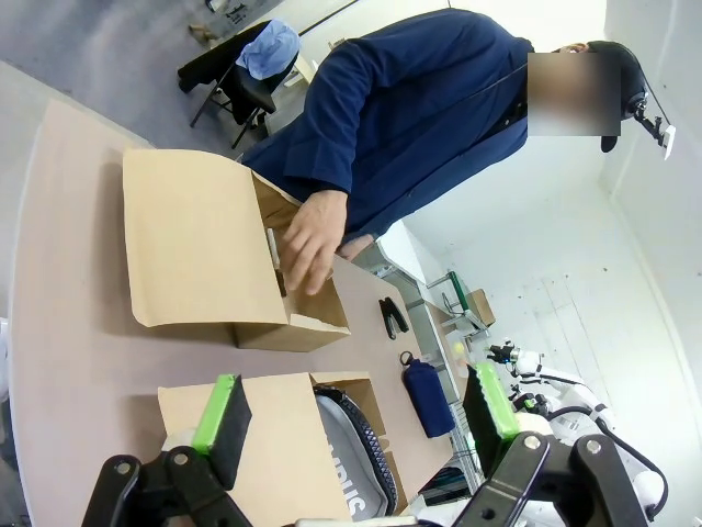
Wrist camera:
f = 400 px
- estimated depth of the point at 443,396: 103.0 centimetres
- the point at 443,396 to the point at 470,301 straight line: 142.3 centimetres
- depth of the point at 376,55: 62.1 centimetres
